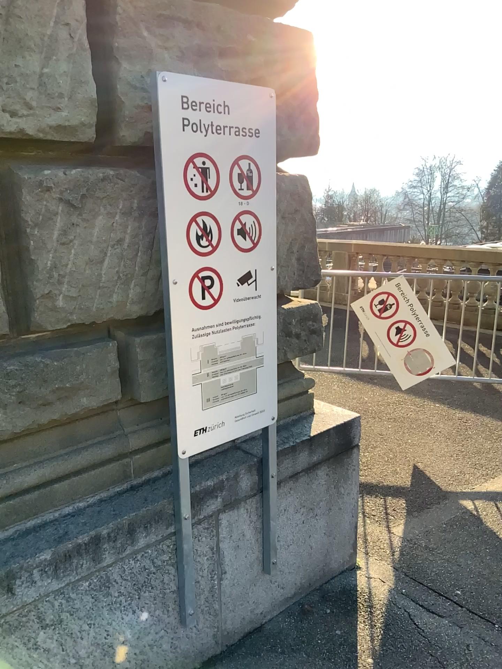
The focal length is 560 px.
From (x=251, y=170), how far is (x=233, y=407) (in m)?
0.76

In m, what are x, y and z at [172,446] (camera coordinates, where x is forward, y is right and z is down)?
(1.71, -0.24, 0.37)

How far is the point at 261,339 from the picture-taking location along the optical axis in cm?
188

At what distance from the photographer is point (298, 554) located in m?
2.24

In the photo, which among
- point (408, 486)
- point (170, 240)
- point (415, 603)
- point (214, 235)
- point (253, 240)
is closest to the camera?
point (170, 240)

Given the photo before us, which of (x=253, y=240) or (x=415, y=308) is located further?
(x=415, y=308)

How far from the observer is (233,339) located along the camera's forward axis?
177 centimetres

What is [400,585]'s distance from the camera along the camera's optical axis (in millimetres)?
2395

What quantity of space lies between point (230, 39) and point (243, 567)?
1820 millimetres

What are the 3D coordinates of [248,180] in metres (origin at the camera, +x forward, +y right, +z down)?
(1.71, 0.00, -0.45)

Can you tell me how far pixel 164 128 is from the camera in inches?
58.2

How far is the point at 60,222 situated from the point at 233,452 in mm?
954

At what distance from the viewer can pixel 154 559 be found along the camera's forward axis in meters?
1.80

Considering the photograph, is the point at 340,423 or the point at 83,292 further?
the point at 340,423

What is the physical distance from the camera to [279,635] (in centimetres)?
210

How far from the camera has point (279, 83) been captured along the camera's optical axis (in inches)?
77.6

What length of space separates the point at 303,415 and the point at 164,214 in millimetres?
1140

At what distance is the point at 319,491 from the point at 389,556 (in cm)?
65

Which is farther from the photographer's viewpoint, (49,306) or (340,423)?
(340,423)

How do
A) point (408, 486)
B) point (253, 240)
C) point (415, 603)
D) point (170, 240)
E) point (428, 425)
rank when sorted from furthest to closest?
point (428, 425) > point (408, 486) > point (415, 603) > point (253, 240) > point (170, 240)

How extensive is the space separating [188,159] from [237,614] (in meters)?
1.61

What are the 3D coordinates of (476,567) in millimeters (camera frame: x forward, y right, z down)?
(2535, 1031, 1096)

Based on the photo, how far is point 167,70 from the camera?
169 cm
